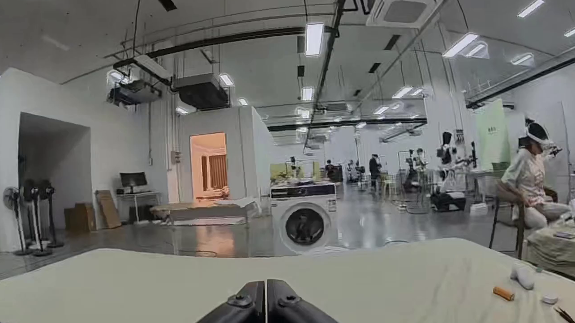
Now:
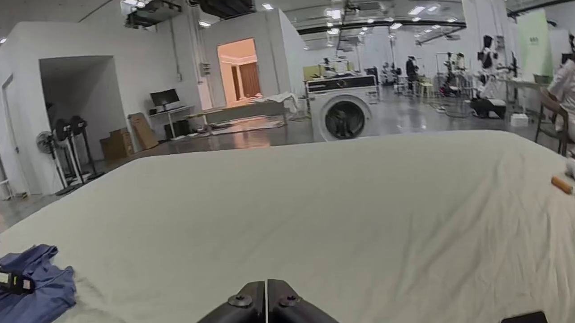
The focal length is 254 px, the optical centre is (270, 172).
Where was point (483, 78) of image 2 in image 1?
[443, 174]
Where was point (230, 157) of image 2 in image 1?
[189, 266]
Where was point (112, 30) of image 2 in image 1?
[94, 101]
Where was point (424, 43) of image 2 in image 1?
[388, 140]
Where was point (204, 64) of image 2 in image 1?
[175, 152]
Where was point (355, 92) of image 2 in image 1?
[316, 200]
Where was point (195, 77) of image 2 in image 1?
[165, 163]
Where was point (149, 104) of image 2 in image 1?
[117, 183]
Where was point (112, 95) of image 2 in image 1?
[83, 166]
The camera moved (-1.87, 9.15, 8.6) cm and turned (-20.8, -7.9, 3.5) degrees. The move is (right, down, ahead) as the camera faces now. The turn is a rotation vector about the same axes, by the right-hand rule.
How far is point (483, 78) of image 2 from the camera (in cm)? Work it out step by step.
Same point in image 1: (443, 174)
Lens distortion: too large to triangulate
Depth ~ 344.4 cm
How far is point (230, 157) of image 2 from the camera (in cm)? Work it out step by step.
Same point in image 1: (189, 266)
Lens distortion: too large to triangulate
Depth ~ 106.4 cm
